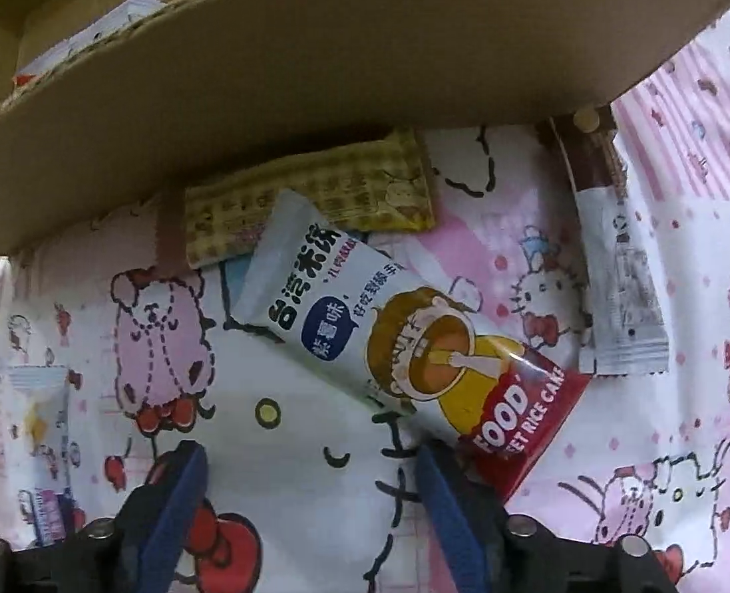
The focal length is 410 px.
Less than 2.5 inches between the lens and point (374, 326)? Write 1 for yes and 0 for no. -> 0
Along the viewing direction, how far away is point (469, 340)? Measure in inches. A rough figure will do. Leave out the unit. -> 4
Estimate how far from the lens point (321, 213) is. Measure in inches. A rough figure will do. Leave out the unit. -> 5
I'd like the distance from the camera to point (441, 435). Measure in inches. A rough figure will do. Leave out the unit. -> 4
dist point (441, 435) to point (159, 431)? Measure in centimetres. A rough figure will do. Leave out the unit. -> 9
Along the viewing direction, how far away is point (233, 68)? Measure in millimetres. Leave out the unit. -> 68
